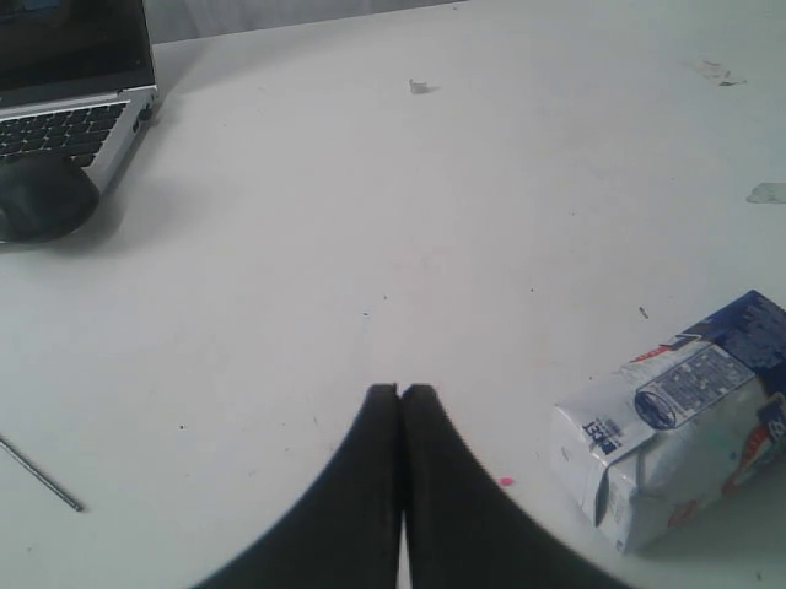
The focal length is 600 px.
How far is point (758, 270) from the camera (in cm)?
30.8
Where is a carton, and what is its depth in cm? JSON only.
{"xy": [689, 425], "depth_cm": 19.1}
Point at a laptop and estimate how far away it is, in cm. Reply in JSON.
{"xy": [68, 86], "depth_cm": 55.5}
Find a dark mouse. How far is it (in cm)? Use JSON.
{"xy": [42, 198], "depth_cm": 39.3}
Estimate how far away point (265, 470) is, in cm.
26.1
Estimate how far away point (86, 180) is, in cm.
41.8
